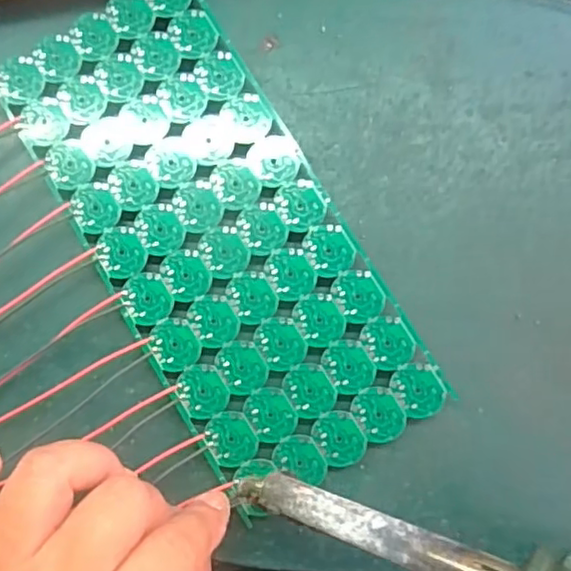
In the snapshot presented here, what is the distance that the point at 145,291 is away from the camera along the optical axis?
0.257m

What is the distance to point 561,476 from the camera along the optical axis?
26.9cm

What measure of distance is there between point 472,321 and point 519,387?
0.033 m

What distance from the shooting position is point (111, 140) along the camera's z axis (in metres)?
0.263

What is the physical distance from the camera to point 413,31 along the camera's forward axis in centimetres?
28.7

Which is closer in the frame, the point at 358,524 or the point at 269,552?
the point at 358,524

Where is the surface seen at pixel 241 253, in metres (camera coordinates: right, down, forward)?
(-0.019, -0.013, 0.261)

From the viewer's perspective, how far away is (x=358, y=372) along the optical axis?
0.259 metres

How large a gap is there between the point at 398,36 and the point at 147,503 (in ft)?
0.722

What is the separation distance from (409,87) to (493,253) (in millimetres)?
80

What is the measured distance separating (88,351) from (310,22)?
173 millimetres

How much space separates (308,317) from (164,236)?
68 mm

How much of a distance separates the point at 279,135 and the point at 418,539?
0.537 feet

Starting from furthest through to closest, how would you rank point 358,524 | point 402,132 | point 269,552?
point 402,132 > point 269,552 > point 358,524

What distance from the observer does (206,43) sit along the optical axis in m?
0.271

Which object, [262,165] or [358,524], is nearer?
[358,524]

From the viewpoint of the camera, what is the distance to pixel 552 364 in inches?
10.78

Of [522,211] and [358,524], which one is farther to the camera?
[522,211]

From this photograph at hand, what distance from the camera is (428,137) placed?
0.925ft

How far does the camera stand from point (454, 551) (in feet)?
0.638

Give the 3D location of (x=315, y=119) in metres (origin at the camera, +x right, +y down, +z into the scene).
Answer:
(0.012, -0.072, 0.279)

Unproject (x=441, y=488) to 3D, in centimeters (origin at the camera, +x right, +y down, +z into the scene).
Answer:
(6.2, 8.3, 26.4)

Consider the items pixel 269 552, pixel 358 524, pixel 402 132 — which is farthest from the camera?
pixel 402 132
